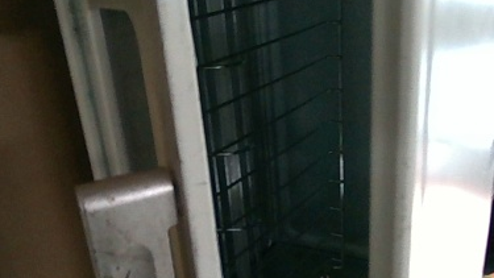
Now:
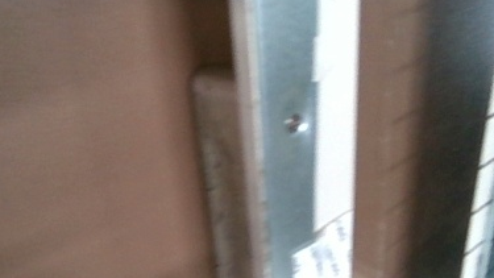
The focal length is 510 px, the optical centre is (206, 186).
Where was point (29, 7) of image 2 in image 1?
out of view
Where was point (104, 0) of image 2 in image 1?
out of view
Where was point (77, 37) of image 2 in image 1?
out of view
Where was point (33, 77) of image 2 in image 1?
out of view
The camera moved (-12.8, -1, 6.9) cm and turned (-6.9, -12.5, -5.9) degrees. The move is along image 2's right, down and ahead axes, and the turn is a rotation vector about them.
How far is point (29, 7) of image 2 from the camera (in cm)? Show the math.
In image 1: out of view, so can't triangulate
Depth ~ 11.7 cm
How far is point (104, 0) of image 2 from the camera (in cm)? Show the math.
In image 1: out of view, so can't triangulate
Depth ~ 12.9 cm
